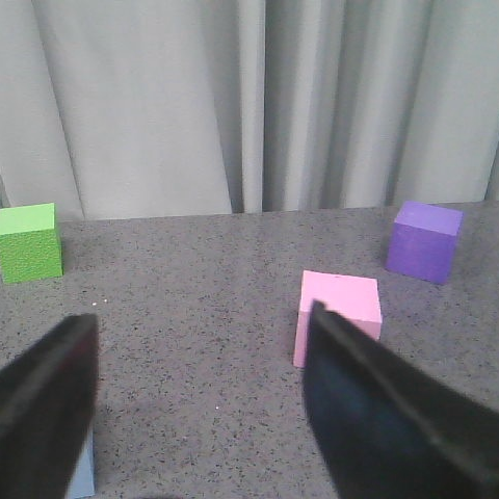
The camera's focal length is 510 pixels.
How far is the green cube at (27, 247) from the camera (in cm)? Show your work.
True size: about 8.0 cm
Edge pixels: (21, 207), (32, 279)
Size in pixels = sqrt((32 - 21)^2 + (279 - 207)^2) = 73 px
Distance = focal length * true size / size in pixels = 510 * 8.0 / 73 = 55.9 cm
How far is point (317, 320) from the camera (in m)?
0.11
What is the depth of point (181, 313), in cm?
49.8
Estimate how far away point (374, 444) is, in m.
0.08
